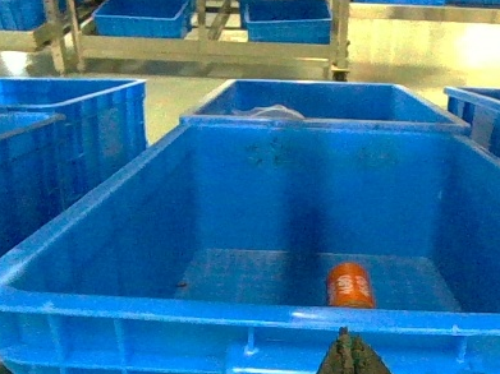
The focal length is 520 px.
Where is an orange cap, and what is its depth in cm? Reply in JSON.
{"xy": [347, 282], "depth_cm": 42.3}
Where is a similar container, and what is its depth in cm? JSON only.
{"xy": [163, 327], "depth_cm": 20.1}
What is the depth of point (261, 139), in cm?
58.7
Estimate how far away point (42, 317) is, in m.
0.20
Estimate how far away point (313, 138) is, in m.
0.59
